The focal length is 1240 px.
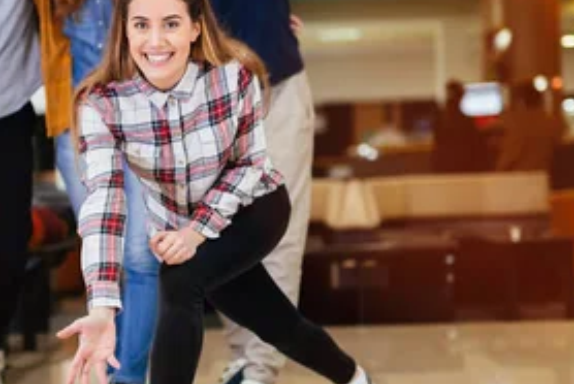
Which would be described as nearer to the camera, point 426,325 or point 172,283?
point 172,283

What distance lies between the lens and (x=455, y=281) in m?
5.76

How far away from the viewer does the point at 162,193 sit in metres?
2.50

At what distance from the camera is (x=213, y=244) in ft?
8.03

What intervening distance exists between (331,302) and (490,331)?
0.86 metres

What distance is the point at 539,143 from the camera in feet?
25.4

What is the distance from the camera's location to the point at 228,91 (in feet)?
8.06

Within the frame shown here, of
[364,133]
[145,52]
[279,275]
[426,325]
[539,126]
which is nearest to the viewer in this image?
[145,52]

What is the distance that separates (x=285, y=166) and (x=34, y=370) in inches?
56.5

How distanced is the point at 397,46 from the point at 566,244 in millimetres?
12010

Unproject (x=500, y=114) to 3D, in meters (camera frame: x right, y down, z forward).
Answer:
(1.95, -0.71, 11.54)

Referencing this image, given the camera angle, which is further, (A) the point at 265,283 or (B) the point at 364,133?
(B) the point at 364,133

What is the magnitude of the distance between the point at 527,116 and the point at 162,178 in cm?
579

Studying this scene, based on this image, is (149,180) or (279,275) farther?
(279,275)

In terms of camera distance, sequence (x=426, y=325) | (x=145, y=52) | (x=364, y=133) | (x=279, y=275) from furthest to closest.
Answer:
(x=364, y=133)
(x=426, y=325)
(x=279, y=275)
(x=145, y=52)

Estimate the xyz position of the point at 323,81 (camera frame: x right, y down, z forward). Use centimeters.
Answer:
(53, -165, 1864)

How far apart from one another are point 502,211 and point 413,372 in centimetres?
273

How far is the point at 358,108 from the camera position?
61.1 feet

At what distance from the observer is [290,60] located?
10.6ft

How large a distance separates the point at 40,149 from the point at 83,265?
426cm

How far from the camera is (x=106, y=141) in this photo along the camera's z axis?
240cm

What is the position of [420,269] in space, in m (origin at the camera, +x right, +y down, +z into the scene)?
(0.60, 0.35, 5.70)

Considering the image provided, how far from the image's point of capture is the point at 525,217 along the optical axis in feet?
21.3
